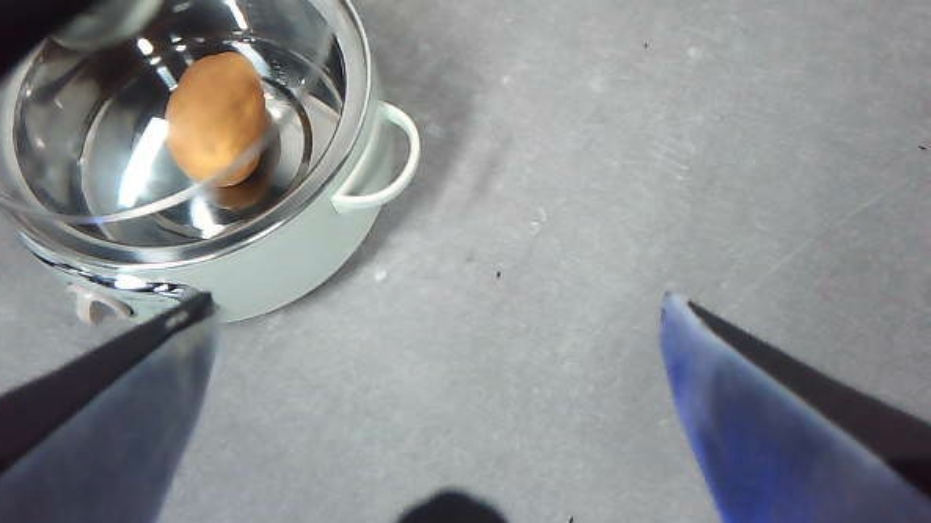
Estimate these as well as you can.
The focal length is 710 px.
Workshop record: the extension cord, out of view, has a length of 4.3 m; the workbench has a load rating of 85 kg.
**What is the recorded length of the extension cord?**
4.3 m

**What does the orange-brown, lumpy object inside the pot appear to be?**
It appears to be a potato.

**gap between jaw tips and the potato @ (217, 118)?**
About 13.8 in

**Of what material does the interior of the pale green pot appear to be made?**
The interior appears to be made of shiny metal.

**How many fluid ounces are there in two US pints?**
32 fluid ounces

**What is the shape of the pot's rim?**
Round

